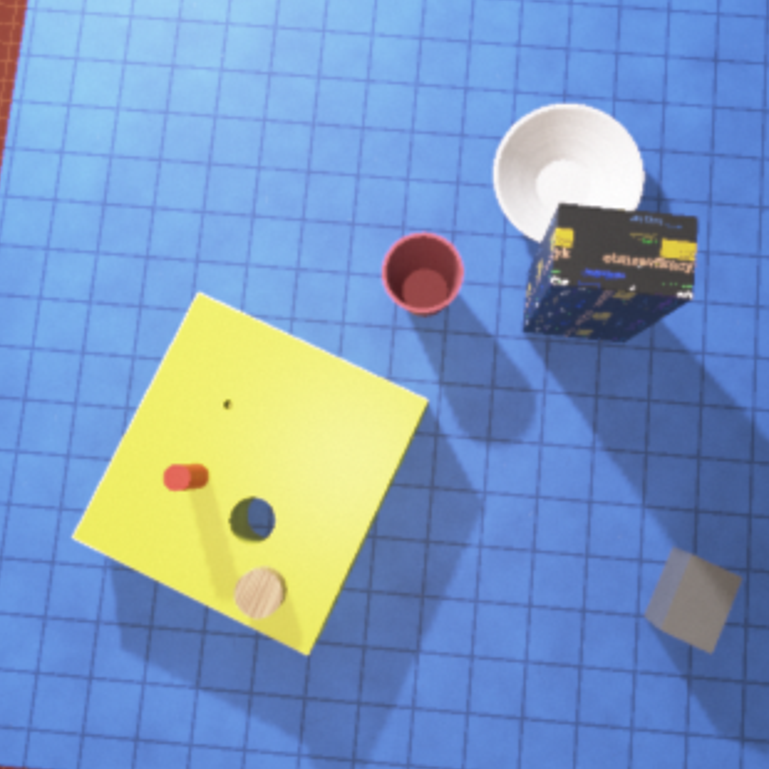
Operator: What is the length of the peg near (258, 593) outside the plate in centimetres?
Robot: about 2.2 cm
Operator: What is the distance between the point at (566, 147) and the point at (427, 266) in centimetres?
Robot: about 16.7 cm
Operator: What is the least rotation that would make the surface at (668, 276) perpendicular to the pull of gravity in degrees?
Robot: about 0 deg
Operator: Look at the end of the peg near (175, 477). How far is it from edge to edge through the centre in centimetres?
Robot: about 2.1 cm
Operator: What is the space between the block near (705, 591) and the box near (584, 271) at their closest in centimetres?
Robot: about 18.0 cm
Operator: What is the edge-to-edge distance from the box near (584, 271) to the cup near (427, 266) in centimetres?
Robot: about 5.7 cm
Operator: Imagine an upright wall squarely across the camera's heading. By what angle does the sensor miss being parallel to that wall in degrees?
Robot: about 84 deg
